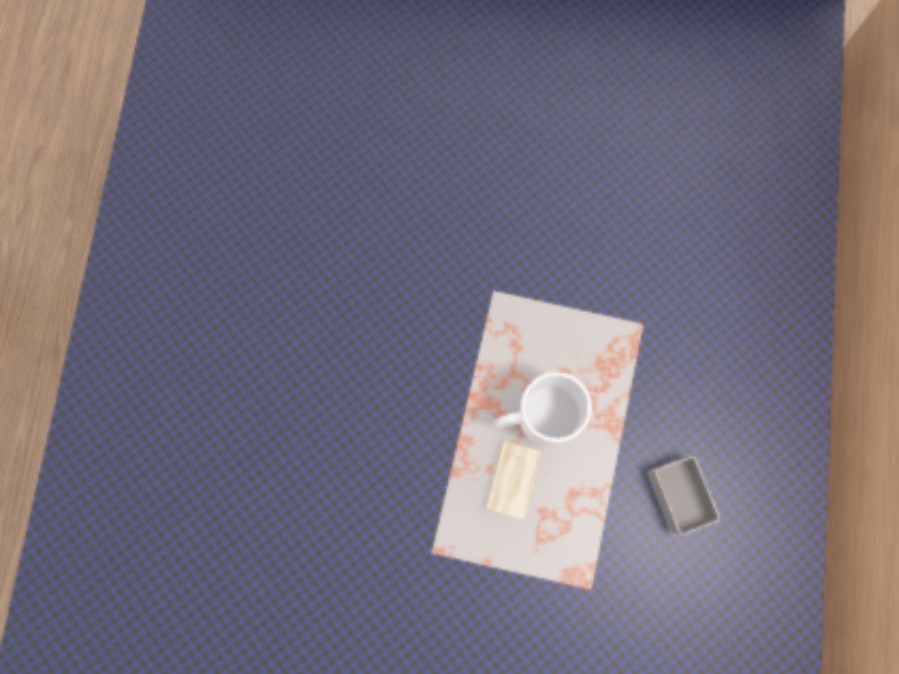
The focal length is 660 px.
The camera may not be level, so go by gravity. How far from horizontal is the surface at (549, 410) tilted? around 0°
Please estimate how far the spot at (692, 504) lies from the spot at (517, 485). around 244 mm
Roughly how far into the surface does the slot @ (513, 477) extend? around 7 mm
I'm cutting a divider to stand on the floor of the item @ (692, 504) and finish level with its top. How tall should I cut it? around 45 mm
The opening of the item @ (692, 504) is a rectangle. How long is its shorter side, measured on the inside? around 54 mm
